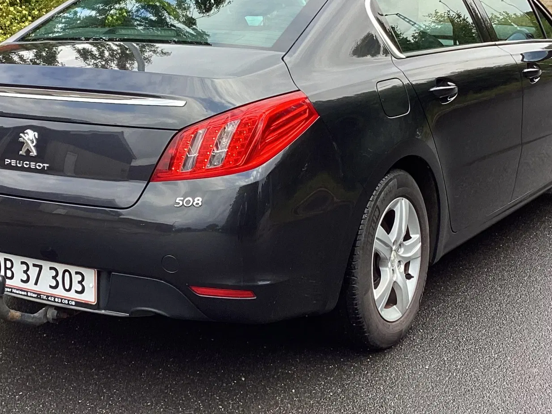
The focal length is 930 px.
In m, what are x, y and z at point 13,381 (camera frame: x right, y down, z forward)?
(-0.97, 0.65, 3.43)

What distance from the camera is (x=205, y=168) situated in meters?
2.92

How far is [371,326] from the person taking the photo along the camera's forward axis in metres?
3.57

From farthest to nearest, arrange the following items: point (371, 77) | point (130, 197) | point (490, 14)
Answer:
point (490, 14), point (371, 77), point (130, 197)

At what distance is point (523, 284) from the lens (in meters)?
4.56

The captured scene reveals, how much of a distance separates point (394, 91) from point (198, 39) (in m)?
0.78

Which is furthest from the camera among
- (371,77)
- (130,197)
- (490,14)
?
(490,14)

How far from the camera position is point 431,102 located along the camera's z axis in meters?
3.79

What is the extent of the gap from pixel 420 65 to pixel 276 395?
146 centimetres

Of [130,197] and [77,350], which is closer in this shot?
[130,197]

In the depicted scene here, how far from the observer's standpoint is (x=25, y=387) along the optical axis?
3387 millimetres

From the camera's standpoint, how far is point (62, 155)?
120 inches

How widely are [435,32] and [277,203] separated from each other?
1.54m

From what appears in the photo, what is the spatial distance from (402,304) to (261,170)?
44.7 inches

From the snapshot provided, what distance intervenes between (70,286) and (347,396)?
1.07 metres

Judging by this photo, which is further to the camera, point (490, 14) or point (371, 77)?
point (490, 14)

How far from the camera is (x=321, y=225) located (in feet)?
10.4

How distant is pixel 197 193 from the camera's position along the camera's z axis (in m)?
2.90

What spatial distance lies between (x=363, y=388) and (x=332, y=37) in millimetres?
1302

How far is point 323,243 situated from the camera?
320cm

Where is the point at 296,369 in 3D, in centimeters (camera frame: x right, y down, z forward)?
(8, 62, 360)

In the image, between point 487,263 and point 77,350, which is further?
point 487,263

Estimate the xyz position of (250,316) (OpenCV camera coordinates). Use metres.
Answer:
(-0.09, 0.36, 3.08)
